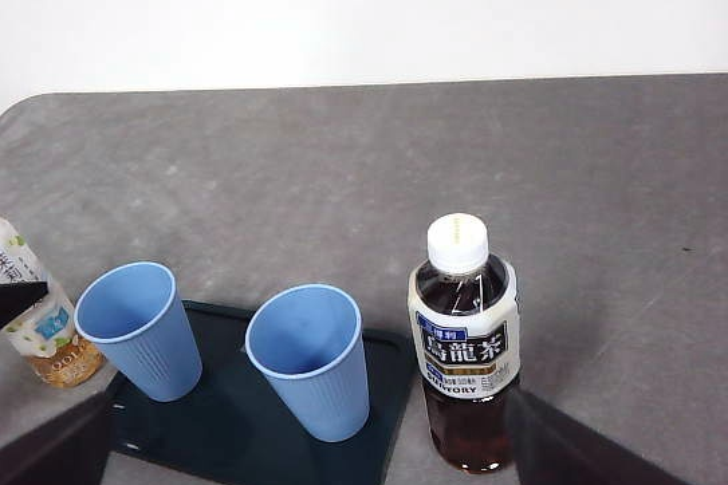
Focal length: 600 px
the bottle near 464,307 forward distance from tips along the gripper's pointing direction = 186 millimetres
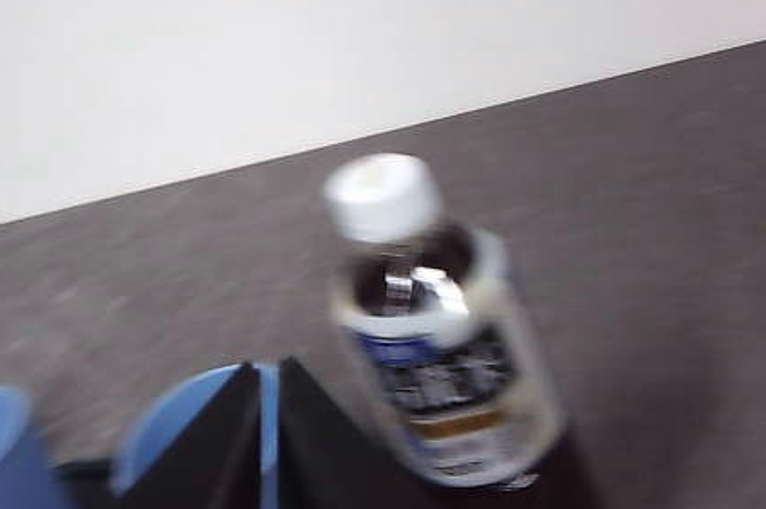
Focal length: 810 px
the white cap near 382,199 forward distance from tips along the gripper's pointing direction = 133 millimetres
